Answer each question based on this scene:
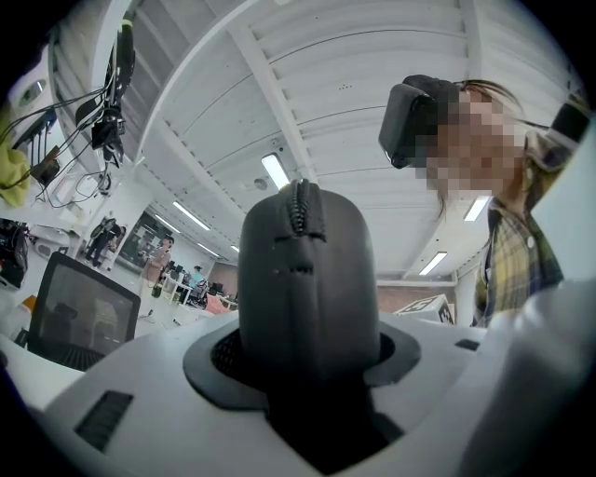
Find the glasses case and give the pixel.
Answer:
[307,280]

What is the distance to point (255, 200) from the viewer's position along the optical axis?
2.944 metres
